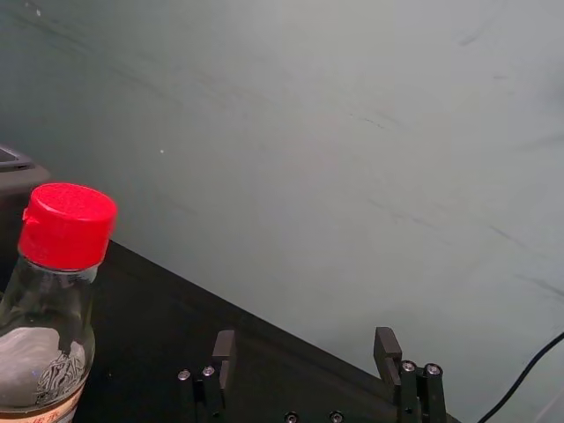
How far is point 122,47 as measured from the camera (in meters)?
0.650

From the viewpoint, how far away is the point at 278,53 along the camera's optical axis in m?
0.609

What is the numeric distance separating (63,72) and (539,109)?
874 mm

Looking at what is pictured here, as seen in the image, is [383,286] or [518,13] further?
[383,286]

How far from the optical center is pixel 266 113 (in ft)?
2.093

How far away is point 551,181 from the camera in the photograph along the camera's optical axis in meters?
0.597

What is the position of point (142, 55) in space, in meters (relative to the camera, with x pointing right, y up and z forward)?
(-0.261, 0.296, 0.648)

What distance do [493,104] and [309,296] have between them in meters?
0.484

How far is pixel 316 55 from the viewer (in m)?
0.600

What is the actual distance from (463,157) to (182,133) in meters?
0.519

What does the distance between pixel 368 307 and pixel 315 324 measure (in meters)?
0.118

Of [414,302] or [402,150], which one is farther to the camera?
[414,302]

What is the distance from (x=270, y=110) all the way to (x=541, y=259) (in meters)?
0.567

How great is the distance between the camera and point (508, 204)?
61.6 centimetres

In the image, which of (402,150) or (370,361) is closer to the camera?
(402,150)

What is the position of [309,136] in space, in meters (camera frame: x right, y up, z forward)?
(0.052, 0.140, 0.636)

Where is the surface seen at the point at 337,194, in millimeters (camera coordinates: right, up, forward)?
(105, 34, 655)

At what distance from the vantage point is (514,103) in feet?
1.885

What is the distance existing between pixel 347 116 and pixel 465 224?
0.963 ft

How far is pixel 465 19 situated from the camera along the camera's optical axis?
553mm

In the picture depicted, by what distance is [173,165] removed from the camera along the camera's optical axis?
69.2 cm
